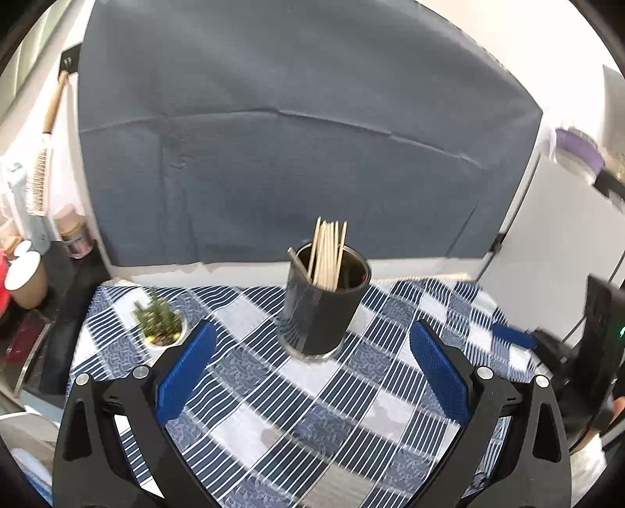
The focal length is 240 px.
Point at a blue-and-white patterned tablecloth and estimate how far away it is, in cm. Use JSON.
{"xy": [254, 391], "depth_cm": 30.4}
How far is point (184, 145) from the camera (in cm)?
32.5
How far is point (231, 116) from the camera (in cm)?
31.6
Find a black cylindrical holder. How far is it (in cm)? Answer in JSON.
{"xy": [322, 309], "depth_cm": 28.9}
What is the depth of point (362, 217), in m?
0.51
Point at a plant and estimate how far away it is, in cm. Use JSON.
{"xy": [158, 321], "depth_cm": 25.6}
